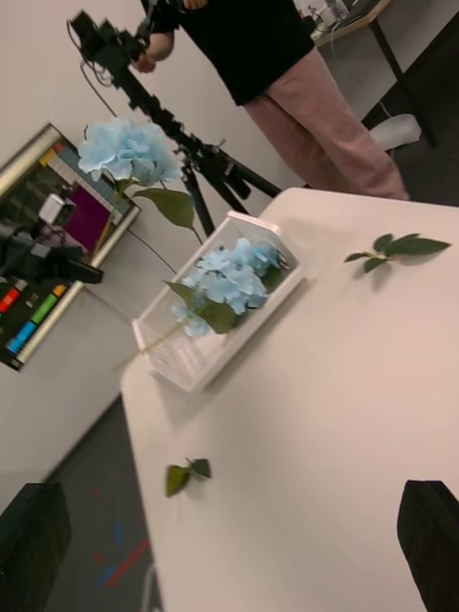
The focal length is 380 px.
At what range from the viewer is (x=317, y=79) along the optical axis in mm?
1220

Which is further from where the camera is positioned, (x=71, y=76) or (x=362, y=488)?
(x=71, y=76)

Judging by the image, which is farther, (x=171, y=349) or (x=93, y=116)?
(x=93, y=116)

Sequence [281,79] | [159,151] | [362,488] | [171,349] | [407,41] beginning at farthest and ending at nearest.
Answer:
1. [407,41]
2. [281,79]
3. [171,349]
4. [159,151]
5. [362,488]

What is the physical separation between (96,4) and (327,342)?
2.25m

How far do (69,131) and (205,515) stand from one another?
214.8 centimetres

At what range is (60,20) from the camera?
6.182ft

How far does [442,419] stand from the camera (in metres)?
0.42

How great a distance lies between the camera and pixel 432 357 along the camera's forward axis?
46.6 centimetres

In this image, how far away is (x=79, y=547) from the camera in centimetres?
199.8

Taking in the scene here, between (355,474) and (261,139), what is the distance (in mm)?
2386

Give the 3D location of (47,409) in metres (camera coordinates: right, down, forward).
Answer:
(-1.198, 0.693, 2.523)

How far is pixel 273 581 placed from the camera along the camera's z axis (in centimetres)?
43.9

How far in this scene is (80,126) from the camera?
2079 millimetres

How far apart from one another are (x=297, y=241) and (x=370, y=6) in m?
1.63

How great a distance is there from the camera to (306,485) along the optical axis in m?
0.48

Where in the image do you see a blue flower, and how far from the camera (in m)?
(127, 149), 0.495 m

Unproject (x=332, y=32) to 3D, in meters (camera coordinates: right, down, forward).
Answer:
(0.552, -1.415, 1.907)
